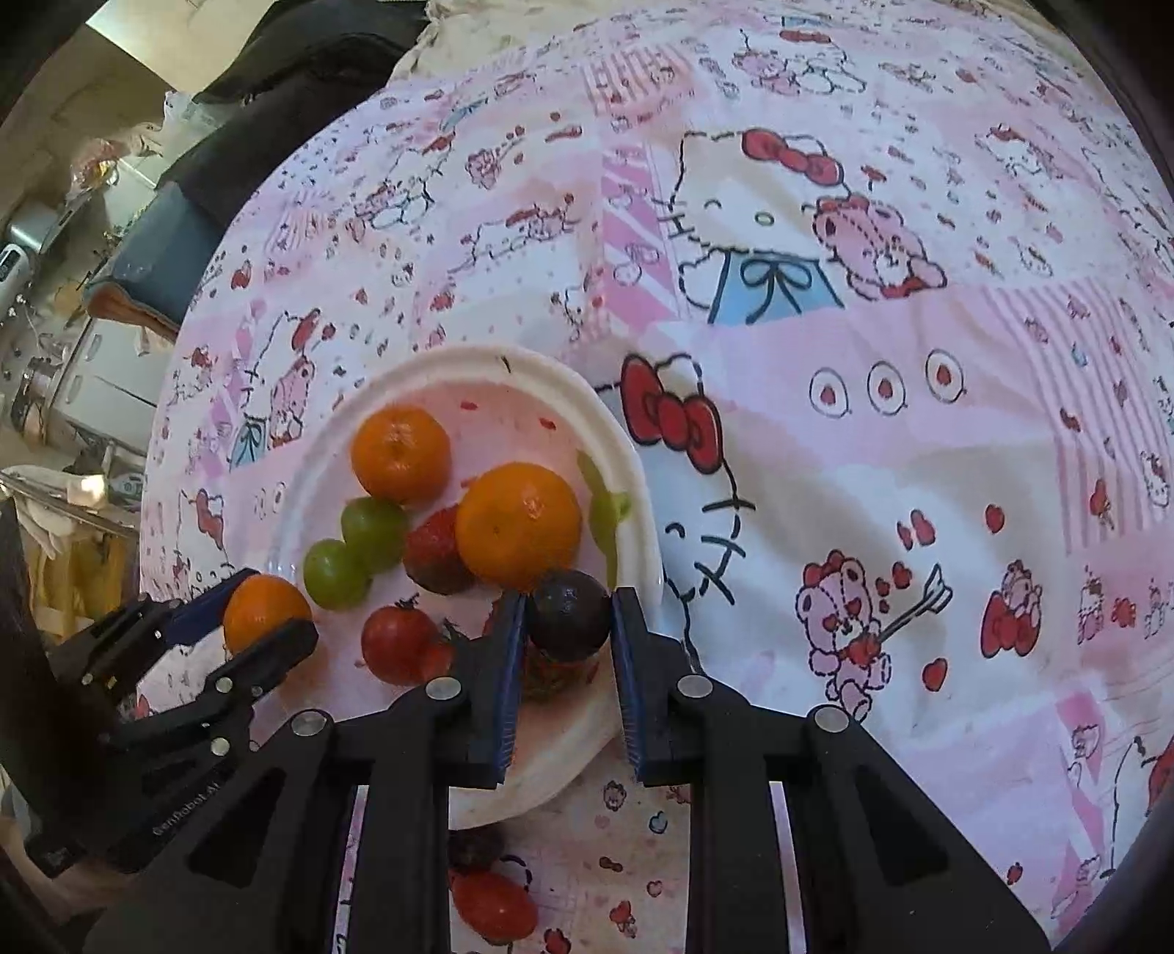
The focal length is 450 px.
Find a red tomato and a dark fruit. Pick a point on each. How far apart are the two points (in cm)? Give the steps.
Red tomato: pixel (397, 637), depth: about 15.4 cm
Dark fruit: pixel (569, 607), depth: about 10.9 cm
Offset in the image plane: about 6.9 cm
Depth offset = 15.4 - 10.9 = 4.5 cm
Distance = sqrt(offset in the image plane^2 + depth offset^2) = sqrt(6.9^2 + 4.5^2) = 8.2 cm
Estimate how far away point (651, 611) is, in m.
0.123
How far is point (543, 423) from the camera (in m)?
0.174
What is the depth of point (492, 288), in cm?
20.3
